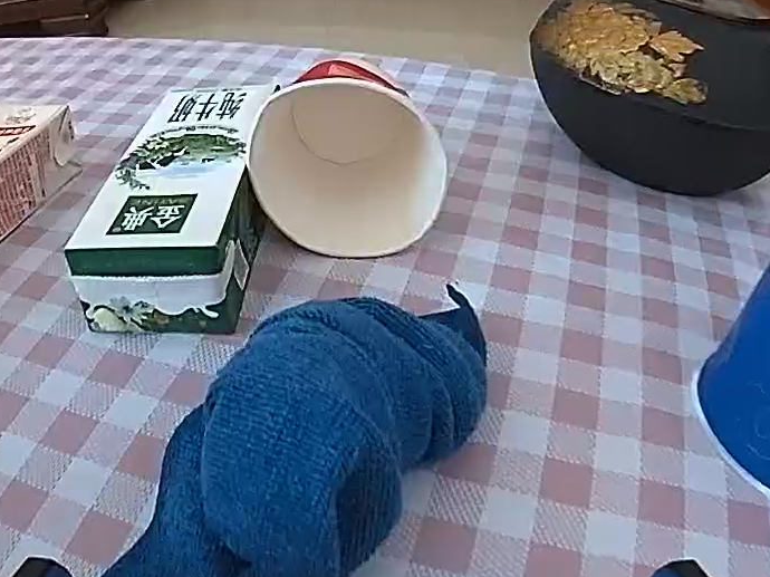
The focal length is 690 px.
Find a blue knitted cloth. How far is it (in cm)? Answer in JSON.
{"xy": [279, 481], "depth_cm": 13.1}
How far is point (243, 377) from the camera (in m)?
0.144
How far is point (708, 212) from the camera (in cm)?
29.3
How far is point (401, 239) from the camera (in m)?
0.255
